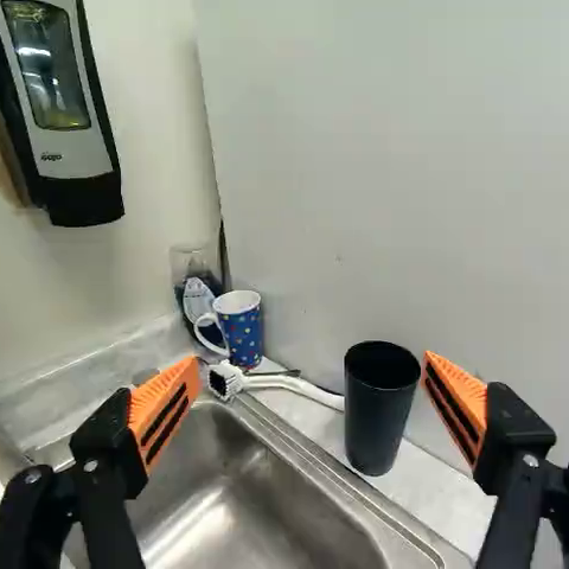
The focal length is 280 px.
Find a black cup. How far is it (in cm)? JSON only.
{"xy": [377, 409], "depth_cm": 32.0}
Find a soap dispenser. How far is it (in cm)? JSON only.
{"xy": [59, 107], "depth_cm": 31.7}
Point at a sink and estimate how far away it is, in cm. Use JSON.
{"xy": [240, 497], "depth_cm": 52.7}
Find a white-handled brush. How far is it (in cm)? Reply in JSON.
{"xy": [296, 382], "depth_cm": 51.4}
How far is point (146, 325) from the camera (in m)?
0.561
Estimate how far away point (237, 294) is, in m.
0.561
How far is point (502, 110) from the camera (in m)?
0.239
